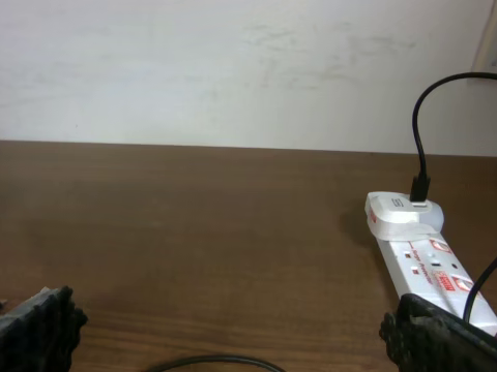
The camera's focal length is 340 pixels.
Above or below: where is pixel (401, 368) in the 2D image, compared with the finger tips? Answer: below
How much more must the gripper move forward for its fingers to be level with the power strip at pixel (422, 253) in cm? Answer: 20.3
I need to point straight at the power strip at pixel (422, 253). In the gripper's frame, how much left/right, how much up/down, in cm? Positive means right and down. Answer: (18.3, 12.9)
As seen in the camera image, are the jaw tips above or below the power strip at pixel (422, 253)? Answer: below
